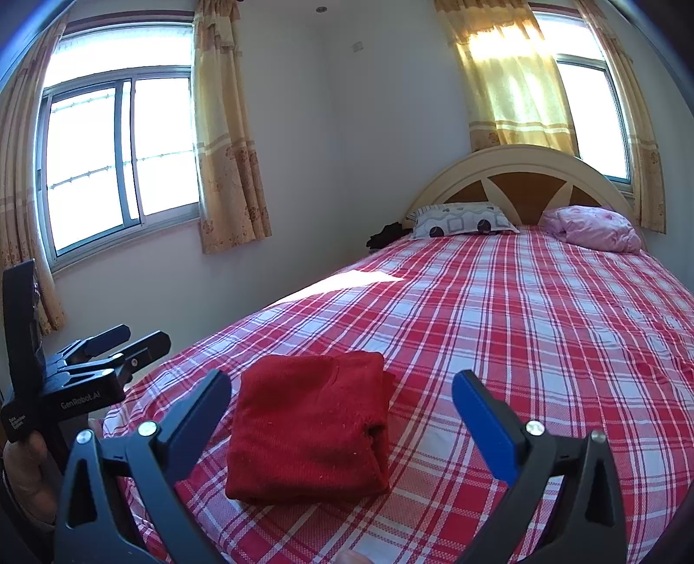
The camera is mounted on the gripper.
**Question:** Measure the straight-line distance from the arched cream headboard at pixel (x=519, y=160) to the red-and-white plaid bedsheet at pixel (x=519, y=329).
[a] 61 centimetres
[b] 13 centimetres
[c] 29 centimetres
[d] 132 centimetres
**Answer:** d

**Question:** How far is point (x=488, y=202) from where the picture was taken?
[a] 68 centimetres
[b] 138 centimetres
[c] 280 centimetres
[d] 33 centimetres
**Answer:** b

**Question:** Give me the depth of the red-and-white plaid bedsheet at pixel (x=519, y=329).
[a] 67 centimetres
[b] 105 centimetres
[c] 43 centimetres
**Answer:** c

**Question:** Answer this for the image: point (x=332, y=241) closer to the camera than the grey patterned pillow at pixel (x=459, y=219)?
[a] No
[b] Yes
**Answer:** a

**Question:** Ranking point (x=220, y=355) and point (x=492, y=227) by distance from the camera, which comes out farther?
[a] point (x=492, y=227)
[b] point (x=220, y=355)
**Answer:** a

